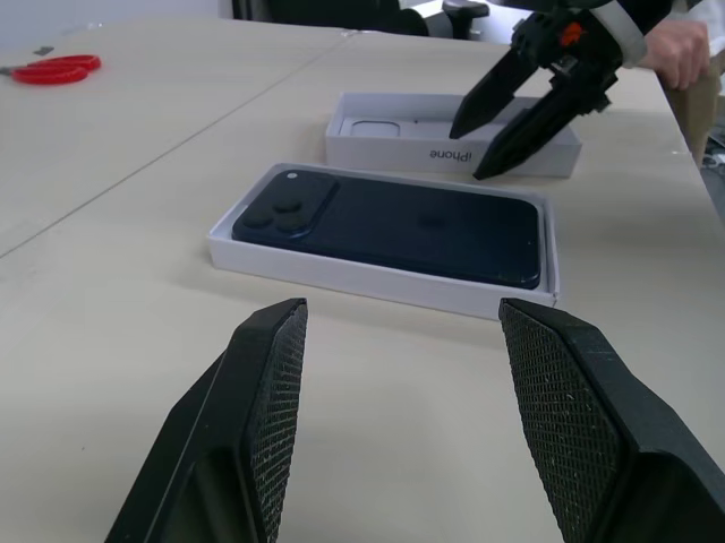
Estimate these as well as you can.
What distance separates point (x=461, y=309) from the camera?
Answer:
21.2 cm
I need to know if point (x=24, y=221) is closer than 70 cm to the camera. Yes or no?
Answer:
yes
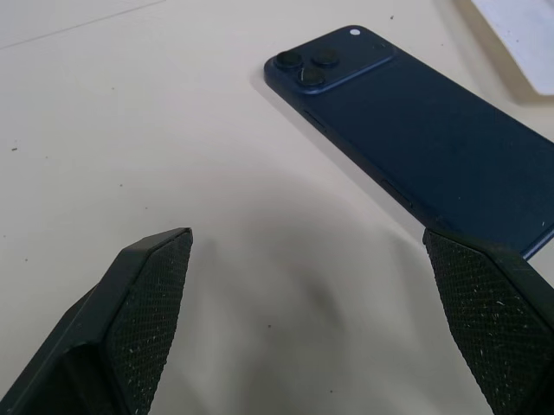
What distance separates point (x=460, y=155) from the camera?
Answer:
14.3 cm
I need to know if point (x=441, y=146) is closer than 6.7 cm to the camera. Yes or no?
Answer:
no
